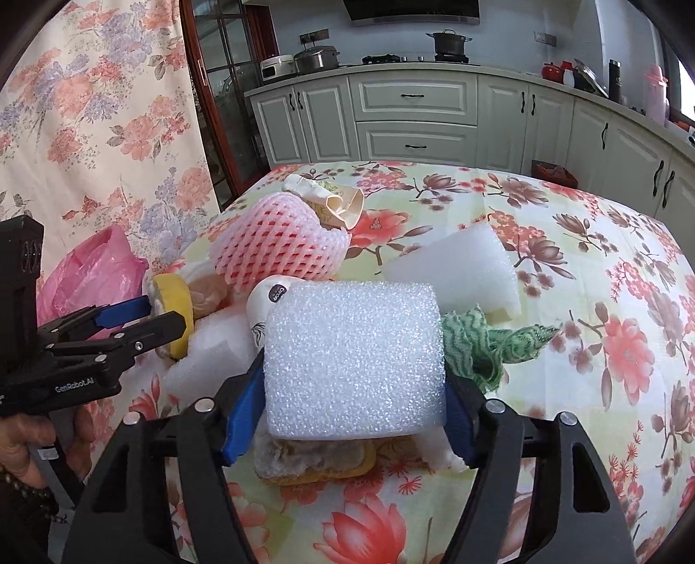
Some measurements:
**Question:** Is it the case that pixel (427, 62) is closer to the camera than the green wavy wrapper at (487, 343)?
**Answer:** no

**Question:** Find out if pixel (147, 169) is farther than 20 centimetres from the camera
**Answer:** yes

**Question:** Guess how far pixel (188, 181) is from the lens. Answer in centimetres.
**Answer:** 58.4

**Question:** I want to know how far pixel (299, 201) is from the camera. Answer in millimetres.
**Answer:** 185

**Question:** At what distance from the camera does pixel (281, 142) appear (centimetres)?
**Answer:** 171.5

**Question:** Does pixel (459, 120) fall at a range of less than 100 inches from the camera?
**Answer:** yes

